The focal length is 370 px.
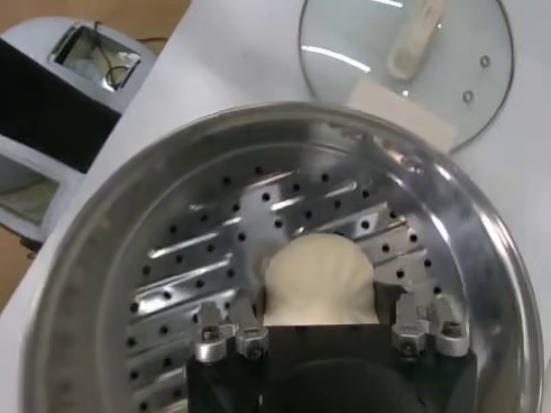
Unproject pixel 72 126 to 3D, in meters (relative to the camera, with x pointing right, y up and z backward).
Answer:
(-0.460, 0.182, -0.896)

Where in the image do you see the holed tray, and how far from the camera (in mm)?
(191, 269), 286 mm

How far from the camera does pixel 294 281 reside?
0.749 ft

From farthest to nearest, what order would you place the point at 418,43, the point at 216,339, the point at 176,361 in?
the point at 418,43 → the point at 176,361 → the point at 216,339

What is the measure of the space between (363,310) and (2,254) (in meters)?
1.355

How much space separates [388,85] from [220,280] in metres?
0.324

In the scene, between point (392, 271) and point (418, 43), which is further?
point (418, 43)

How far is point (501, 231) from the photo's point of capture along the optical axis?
21.6 cm

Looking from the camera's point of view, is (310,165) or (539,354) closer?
(539,354)

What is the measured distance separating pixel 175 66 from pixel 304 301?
1.162 feet

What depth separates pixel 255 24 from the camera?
1.535 feet

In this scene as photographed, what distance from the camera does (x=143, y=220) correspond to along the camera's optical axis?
0.279 meters

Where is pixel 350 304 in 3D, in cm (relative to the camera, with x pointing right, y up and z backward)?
(4.5, -5.9, -21.8)

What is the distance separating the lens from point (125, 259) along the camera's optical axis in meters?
0.279

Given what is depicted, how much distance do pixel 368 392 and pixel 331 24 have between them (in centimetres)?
45.7

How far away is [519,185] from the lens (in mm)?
437

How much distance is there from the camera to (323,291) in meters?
0.222

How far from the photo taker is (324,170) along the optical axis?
0.295m
